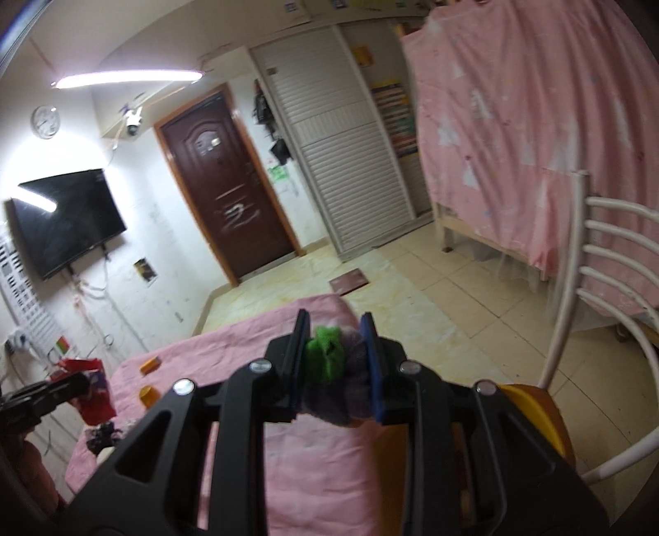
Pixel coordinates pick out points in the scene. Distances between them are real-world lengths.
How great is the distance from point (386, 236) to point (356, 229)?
279 millimetres

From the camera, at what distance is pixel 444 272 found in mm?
1520

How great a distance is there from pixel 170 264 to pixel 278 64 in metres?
2.000

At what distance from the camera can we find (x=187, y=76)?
3.912 ft

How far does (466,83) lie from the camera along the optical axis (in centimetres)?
88.7

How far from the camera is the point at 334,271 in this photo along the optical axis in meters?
2.137

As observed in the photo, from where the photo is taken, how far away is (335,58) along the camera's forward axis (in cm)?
157.6

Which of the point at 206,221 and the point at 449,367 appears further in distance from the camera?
the point at 206,221

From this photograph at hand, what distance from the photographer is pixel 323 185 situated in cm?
193.7

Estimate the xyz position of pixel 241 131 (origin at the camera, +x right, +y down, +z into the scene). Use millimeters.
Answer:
(-911, -1266, 2151)

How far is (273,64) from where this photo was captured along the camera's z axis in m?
1.507

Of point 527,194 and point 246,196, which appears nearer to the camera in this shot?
point 527,194

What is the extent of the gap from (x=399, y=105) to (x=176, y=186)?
2.304 meters

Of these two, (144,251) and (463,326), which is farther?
(144,251)

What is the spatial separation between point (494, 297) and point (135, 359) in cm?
150.2

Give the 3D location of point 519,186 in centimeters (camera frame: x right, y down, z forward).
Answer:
(81.9, -32.6, 86.6)

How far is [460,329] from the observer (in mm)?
1089
